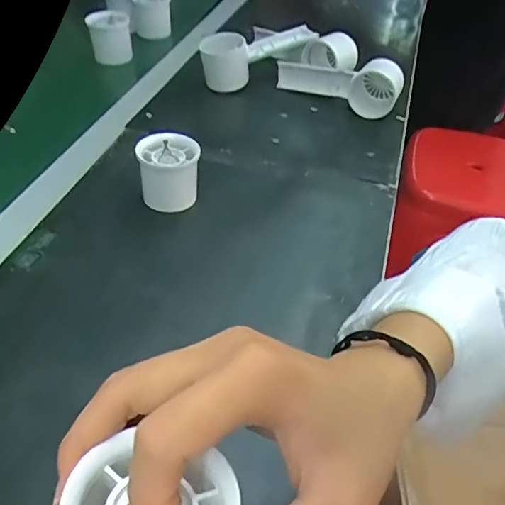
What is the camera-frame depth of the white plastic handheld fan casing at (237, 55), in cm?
66.4
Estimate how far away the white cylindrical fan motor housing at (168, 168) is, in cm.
48.9
